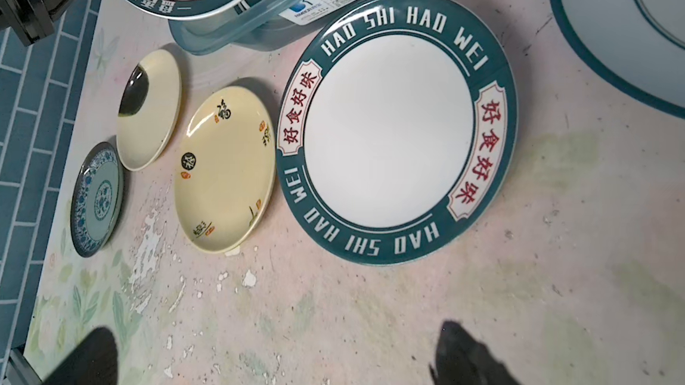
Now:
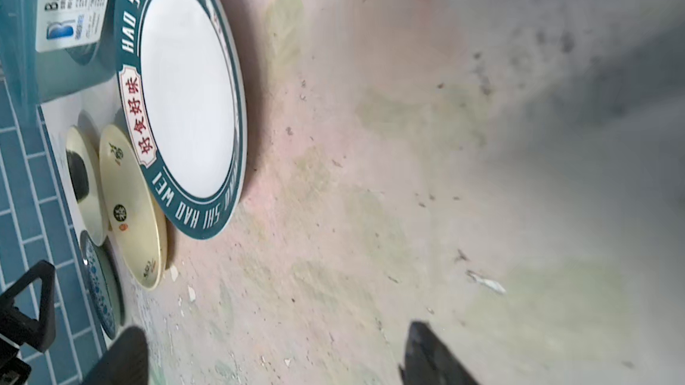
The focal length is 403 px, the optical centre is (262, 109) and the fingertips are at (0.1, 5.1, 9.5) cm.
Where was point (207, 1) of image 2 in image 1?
[493, 90]
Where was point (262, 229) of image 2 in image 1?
[409, 285]
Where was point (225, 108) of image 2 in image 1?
[442, 177]
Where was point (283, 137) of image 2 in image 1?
[496, 234]
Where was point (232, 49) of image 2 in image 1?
[512, 147]
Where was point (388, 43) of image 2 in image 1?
[684, 244]
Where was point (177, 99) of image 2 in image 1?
[363, 127]
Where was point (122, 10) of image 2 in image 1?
[348, 20]
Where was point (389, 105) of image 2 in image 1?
[655, 285]
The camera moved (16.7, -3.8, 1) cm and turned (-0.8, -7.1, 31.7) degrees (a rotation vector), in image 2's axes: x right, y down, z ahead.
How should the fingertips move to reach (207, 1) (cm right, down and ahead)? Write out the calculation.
In image 1: (493, 90)
Lens distortion: small
Without the rotation = (493, 90) rotated by (0.8, 7.1, -31.7) degrees = (512, -60)
Shift in x = 512 − 207 = 305 px
Pixels from centre = 512 − 262 = 250 px
Depth = (focal length × move right − pixels from centre × move ahead) ÷ shift = (403 × 16.7 − 250 × 1) ÷ 305 = (6730.1 − 250) ÷ 305 = 6480.1 ÷ 305 = 21.2 cm
Right of the camera ≈ -2.9 cm
Down from the camera ≈ -5.3 cm
From the fingertips = (right, down, depth) − fingertips = (-2.9, -5.3, 21.2) − (0.1, 5.1, 9.5) = (-3.0, -10.4, 11.7) cm
If I closed now, would that point be between the fingertips? no
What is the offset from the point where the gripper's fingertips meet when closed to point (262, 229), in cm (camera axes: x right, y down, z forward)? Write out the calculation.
In image 1: (409, 285)
Lens distortion: small
Without the rotation = (409, 285) rotated by (0.8, 7.1, -31.7) degrees = (541, 167)
Shift in x = 541 − 262 = 279 px
Pixels from centre = 541 − 262 = 279 px
Depth = (focal length × move right − pixels from centre × move ahead) ÷ shift = (403 × 16.7 − 279 × 1) ÷ 279 = (6730.1 − 279) ÷ 279 = 6451.1 ÷ 279 = 23.1 cm
Right of the camera ≈ 0.0 cm
Down from the camera ≈ 6.4 cm
From the fingertips = (right, down, depth) − fingertips = (0.0, 6.4, 23.1) − (0.1, 5.1, 9.5) = (-0.1, 1.3, 13.6) cm
If I closed now, would that point be between the fingertips? no
